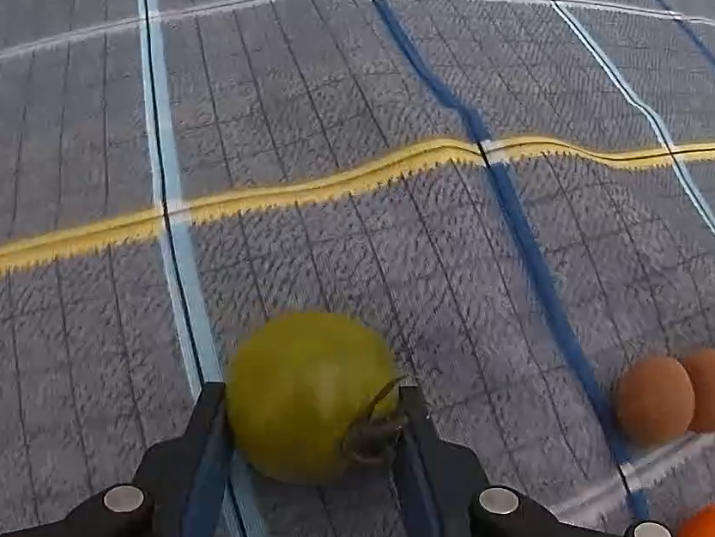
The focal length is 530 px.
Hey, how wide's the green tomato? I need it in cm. 3.5 cm.
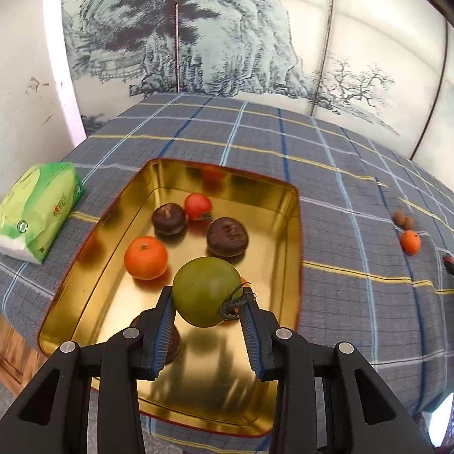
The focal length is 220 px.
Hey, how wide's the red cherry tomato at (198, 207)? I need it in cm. 2.9 cm.
